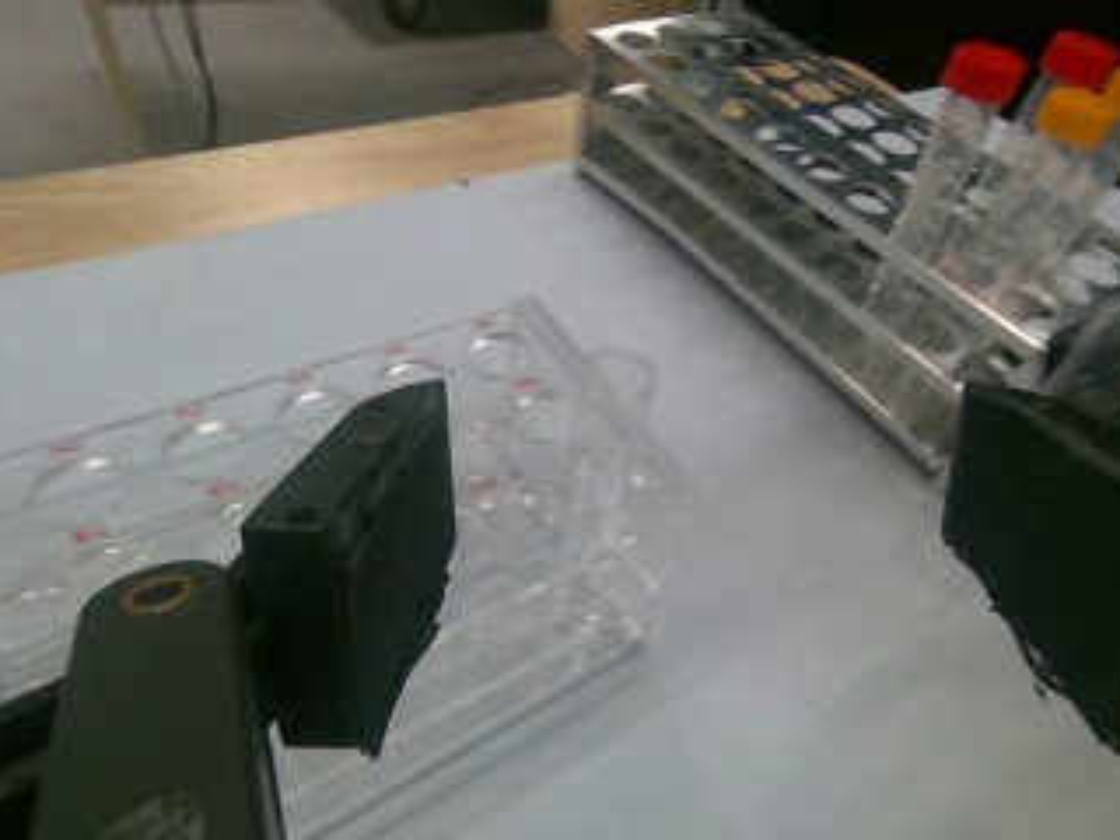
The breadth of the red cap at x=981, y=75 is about 0.8 inches.
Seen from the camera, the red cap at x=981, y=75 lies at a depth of 8.8 inches.
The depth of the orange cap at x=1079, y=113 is 9.1 inches.
